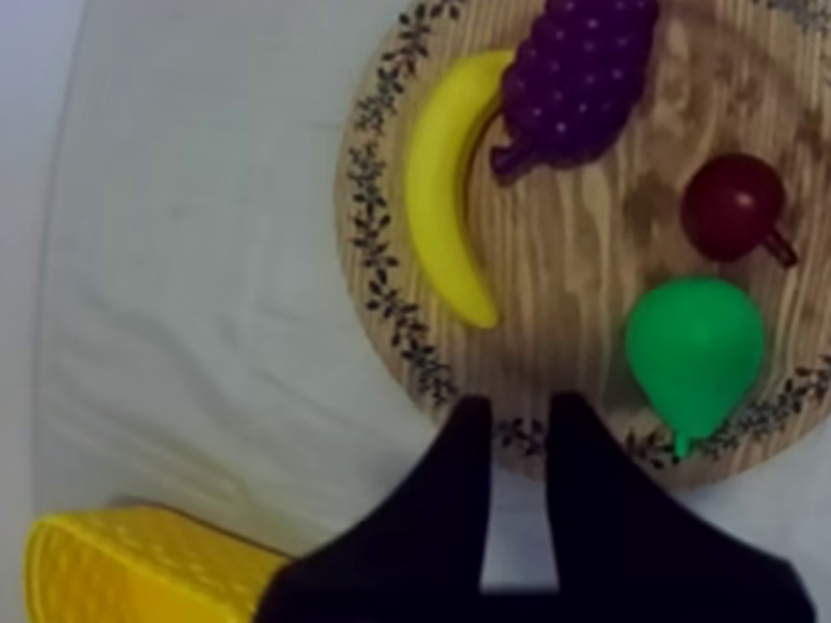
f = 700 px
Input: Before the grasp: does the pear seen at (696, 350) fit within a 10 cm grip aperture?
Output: yep
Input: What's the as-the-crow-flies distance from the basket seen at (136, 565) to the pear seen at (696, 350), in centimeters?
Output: 34.6 cm
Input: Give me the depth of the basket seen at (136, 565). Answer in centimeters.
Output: 35.6 cm
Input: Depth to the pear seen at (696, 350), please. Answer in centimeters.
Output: 33.2 cm
